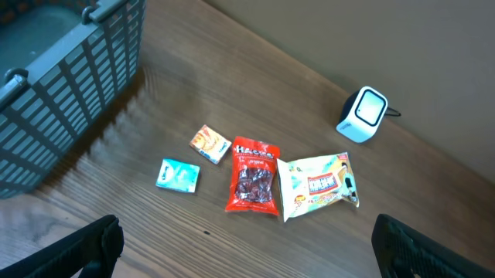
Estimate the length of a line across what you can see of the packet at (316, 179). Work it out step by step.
Physical size ~ 11.4 cm
Edges: (314, 158), (320, 207)
Apparent size = sqrt((320 - 314)**2 + (207 - 158)**2) = 49 px
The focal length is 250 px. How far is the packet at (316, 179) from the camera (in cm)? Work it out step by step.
Depth = focal length * physical size / apparent size = 250 * 11.4 / 49 = 58.2 cm
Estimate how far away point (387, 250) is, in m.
0.086
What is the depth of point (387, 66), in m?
0.632
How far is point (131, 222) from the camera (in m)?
0.459
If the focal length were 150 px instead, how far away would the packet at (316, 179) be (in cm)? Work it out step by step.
Depth = focal length * physical size / apparent size = 150 * 11.4 / 49 = 34.9 cm
